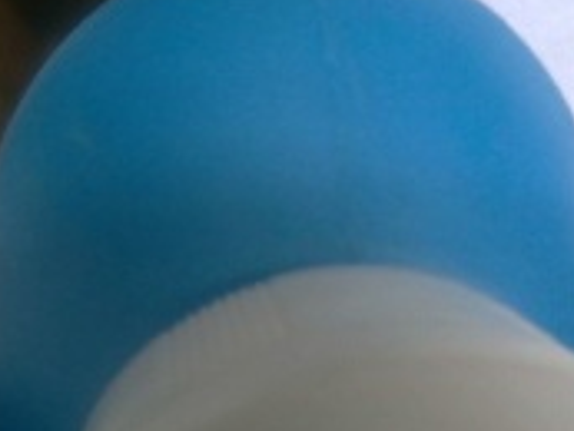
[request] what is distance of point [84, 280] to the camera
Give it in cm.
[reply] 8.0 centimeters
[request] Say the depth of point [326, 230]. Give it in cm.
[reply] 7.9 centimeters
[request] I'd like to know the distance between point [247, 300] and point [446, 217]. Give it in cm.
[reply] 2.5 centimeters
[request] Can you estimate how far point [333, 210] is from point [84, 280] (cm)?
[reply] 2.9 centimeters
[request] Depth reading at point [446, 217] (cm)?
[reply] 8.4 centimeters
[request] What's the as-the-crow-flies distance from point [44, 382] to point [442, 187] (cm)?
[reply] 5.1 centimeters
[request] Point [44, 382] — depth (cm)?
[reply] 8.0 centimeters
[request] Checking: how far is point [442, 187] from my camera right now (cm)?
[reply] 8.5 centimeters
